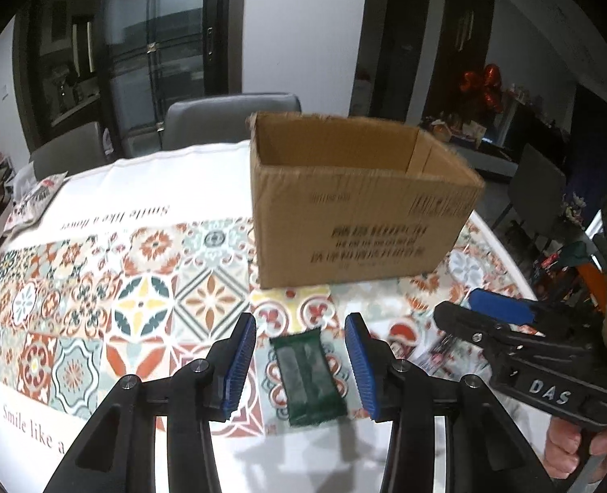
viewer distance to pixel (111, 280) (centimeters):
25.8
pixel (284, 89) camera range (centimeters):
110.3
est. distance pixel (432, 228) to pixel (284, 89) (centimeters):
120.3
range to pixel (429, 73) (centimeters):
174.7
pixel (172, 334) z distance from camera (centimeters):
22.4
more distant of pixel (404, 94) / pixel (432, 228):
pixel (404, 94)
